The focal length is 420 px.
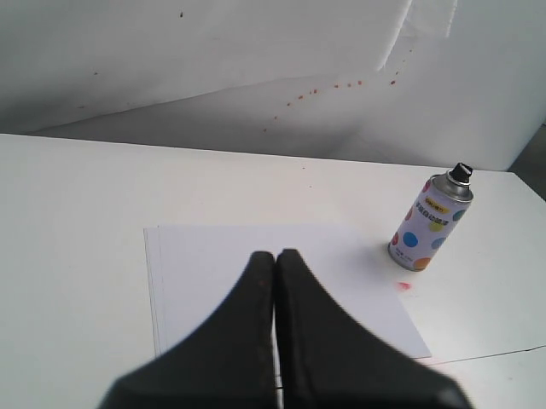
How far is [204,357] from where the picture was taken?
0.064 meters

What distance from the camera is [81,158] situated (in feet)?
1.993

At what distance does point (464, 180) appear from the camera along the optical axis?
540 millimetres

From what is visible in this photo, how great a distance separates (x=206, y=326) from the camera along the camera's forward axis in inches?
3.01

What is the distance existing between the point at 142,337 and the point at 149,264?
93 millimetres

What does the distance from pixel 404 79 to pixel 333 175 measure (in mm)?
238

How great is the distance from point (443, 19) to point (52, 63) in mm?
631

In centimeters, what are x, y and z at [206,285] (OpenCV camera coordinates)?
(-7.6, 11.7, 49.5)

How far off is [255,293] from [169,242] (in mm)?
459

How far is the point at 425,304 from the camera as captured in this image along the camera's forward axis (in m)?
0.565

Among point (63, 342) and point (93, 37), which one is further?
point (93, 37)

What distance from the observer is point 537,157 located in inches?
38.50

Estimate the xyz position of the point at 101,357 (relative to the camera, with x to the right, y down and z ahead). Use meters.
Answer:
(-0.159, 0.162, 0.399)

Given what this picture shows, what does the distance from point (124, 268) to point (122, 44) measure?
35.0 cm

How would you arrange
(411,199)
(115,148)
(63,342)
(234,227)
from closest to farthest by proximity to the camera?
(63,342) → (234,227) → (115,148) → (411,199)

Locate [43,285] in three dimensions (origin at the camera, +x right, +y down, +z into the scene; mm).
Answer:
(-235, 103, 437)

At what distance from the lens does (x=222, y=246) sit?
54.7 centimetres

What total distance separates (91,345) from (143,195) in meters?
0.225

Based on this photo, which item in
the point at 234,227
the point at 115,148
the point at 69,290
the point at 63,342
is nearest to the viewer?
the point at 63,342

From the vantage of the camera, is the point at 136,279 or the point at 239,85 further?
the point at 239,85

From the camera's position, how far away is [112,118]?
726 mm

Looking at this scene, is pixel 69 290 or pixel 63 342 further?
pixel 69 290

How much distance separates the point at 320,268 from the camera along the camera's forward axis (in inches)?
22.28
